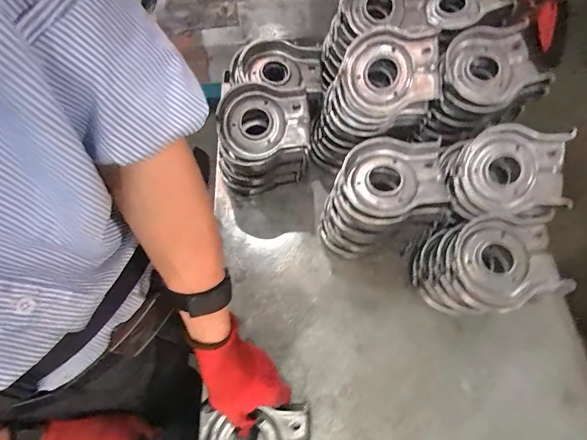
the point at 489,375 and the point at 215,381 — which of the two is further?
the point at 489,375

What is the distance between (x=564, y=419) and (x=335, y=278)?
0.323 meters

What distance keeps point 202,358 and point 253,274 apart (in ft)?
0.579

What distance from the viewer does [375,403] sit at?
0.441 meters

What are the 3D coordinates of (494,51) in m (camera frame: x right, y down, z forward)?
(0.277, -0.232, 0.485)

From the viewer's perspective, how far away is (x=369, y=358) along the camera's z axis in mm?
466

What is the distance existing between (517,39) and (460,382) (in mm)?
460

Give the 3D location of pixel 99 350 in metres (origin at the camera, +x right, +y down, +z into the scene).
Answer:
(-0.183, 0.123, 0.332)

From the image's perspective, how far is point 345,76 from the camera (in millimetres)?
469

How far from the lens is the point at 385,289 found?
20.04 inches

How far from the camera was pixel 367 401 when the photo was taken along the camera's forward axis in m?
0.442

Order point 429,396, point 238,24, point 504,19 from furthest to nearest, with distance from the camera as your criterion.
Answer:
point 238,24 → point 504,19 → point 429,396

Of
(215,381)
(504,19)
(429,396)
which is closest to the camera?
(215,381)

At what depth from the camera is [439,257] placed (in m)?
0.445

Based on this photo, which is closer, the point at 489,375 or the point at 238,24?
the point at 489,375

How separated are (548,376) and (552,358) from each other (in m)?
0.025

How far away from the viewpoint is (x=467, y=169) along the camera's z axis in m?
0.447

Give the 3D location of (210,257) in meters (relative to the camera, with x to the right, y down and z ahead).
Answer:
(-0.073, 0.033, 0.308)

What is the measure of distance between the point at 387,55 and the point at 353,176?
0.559 ft

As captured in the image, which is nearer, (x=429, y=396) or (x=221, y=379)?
(x=221, y=379)

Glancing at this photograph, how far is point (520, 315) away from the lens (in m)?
0.485

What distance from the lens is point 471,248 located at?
0.430 m

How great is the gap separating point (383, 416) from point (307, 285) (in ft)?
0.615
